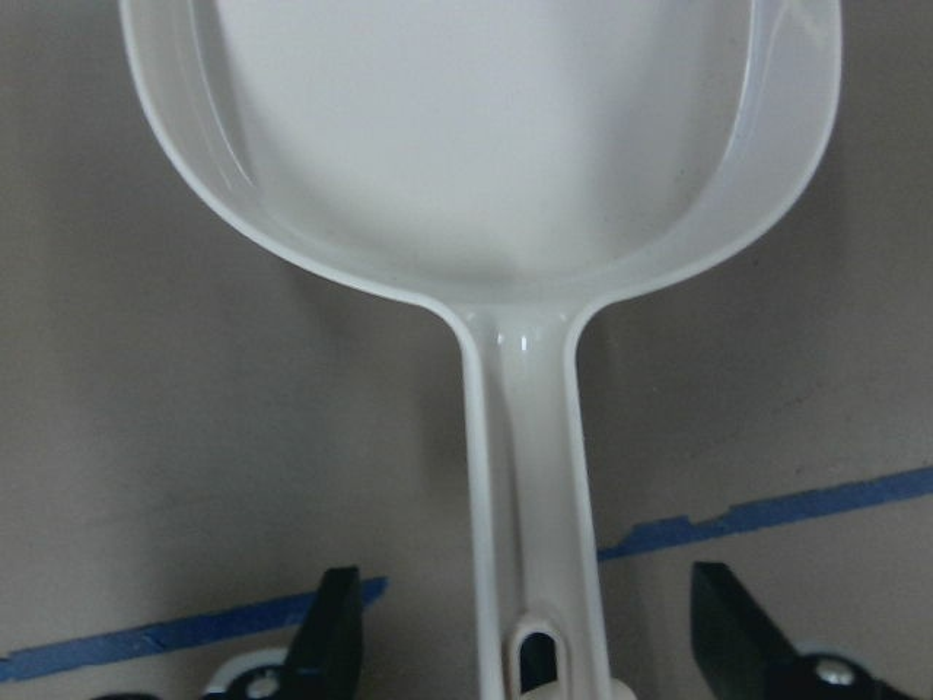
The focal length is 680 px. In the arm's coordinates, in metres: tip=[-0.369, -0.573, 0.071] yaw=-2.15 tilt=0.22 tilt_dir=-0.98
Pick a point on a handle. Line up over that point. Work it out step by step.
Handle: at (535, 575)
Where the gripper would land: (520, 591)
Offset right in the picture ≈ 0.004 m
Offset up in the picture ≈ 0.003 m
Picture right, in the arm's axes = (cos(yaw), sin(yaw)) = (cos(-2.15), sin(-2.15)) = (-0.547, -0.837)
Picture up, in the arm's axes = (-sin(yaw), cos(yaw)) = (0.837, -0.547)
Move = offset right · picture right + offset up · picture up = 0.004 · (-0.547, -0.837) + 0.003 · (0.837, -0.547) = (0.000, -0.005) m
New position = tip + move = (-0.369, -0.573) + (0.000, -0.005) = (-0.369, -0.578) m
Length of the move = √(0.000² + (-0.005)²) = 0.005 m
Lined up already (within 0.02 m)? 0.005 < 0.02, so yes
